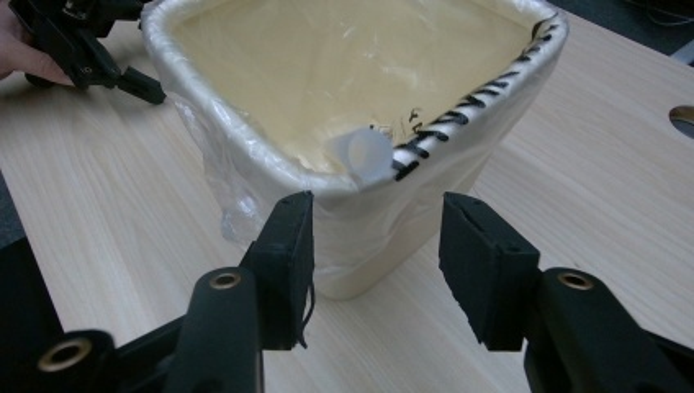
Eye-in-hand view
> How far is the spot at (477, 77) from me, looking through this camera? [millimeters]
220 millimeters
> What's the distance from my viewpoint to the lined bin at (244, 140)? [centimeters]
13.1 centimeters
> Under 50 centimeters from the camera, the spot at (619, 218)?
yes
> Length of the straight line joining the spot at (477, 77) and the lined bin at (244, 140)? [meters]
0.157 meters
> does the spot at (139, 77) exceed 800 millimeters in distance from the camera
no
